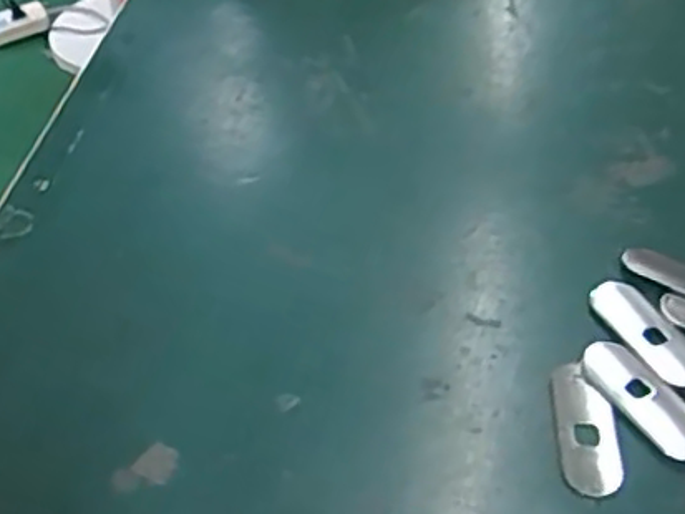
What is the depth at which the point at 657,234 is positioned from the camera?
1.215 feet

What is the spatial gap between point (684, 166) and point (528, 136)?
0.065 metres

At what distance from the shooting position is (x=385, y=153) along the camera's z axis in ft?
1.340

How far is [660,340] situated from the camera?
12.92 inches

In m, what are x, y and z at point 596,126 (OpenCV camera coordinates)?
(0.110, -0.057, 0.413)

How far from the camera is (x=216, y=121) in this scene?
1.432ft

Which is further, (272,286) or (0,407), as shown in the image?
(272,286)

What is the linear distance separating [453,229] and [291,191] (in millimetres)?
73

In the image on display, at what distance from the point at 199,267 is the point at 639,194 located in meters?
0.180

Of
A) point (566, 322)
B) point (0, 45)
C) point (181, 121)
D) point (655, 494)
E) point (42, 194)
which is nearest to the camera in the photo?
point (655, 494)

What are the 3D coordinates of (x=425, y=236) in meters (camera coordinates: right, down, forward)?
(0.033, -0.008, 0.375)

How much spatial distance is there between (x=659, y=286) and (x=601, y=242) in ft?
0.104

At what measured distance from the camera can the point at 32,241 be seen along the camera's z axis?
0.383m

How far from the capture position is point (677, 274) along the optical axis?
13.82 inches

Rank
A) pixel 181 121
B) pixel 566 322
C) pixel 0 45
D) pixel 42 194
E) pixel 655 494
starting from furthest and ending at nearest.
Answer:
pixel 0 45
pixel 181 121
pixel 42 194
pixel 566 322
pixel 655 494

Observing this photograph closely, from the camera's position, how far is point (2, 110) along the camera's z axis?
1540 millimetres

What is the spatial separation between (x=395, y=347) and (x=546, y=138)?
0.131 m

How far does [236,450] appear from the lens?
1.010 ft

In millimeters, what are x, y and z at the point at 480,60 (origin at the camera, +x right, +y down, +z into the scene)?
(66, -94, 453)

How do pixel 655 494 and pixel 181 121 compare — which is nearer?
pixel 655 494

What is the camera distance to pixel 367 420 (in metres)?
0.316

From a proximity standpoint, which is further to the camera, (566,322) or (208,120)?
(208,120)

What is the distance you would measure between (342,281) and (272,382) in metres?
0.056
